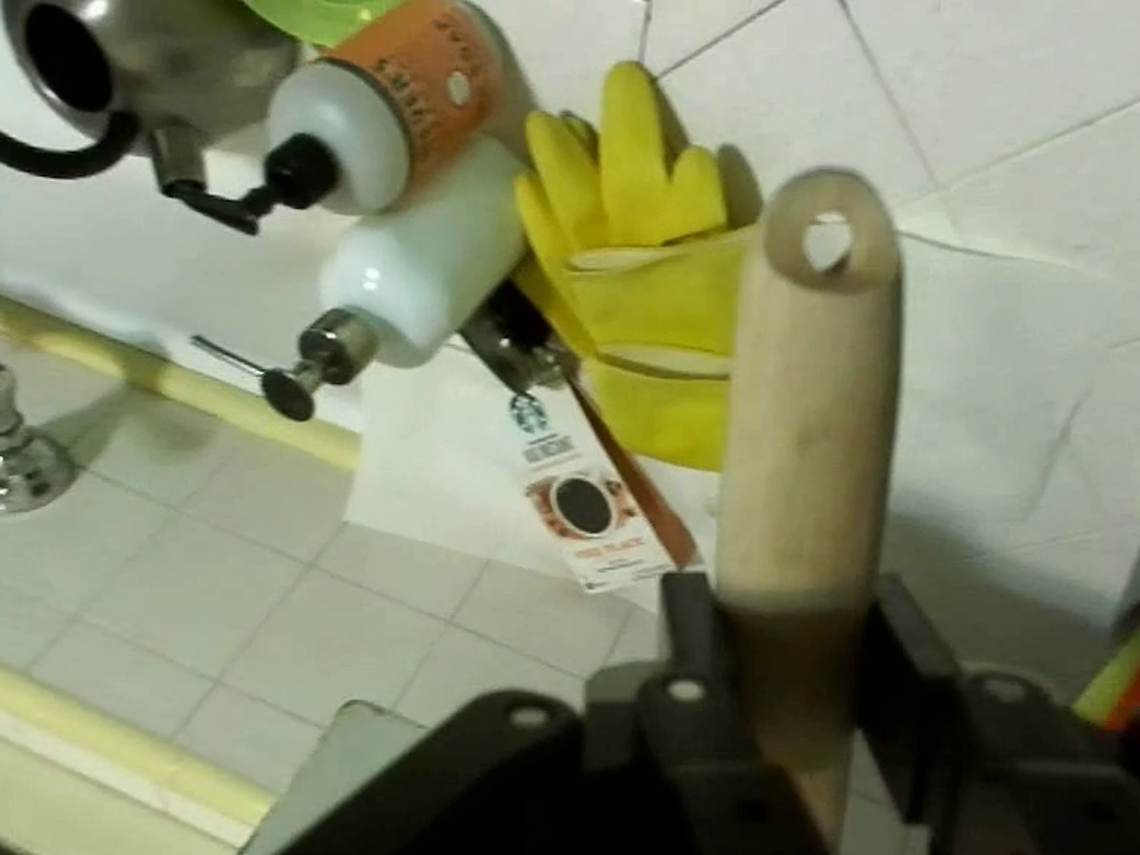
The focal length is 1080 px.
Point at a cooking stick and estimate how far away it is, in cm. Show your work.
Location: (818, 314)
Edge pixels: (721, 494), (885, 512)
Apparent size = sqrt((885 - 721)**2 + (512 - 494)**2) = 165 px
Real size ~ 2.2 cm
Depth = focal length * real size / apparent size = 1080 * 2.2 / 165 = 14.4 cm
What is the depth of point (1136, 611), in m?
0.504
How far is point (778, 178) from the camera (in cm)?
53.0
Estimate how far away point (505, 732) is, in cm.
11.6
